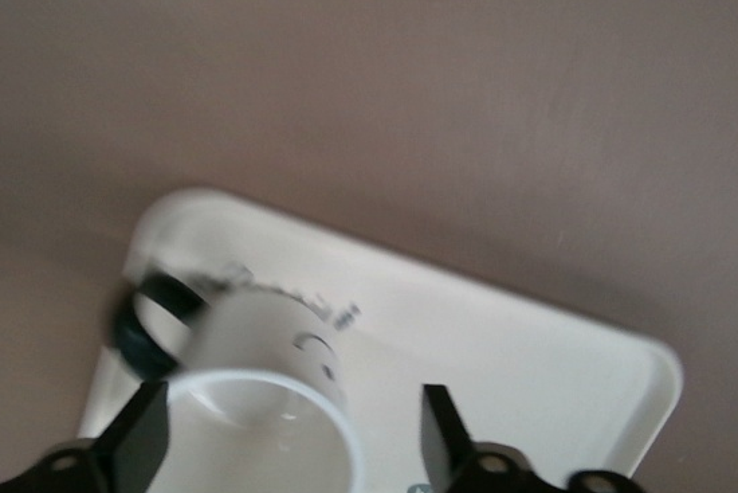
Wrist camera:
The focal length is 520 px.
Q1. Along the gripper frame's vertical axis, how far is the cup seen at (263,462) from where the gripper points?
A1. 5.8 cm down

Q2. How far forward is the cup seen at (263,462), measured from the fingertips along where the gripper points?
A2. approximately 7.6 cm

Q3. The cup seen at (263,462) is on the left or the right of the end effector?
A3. left

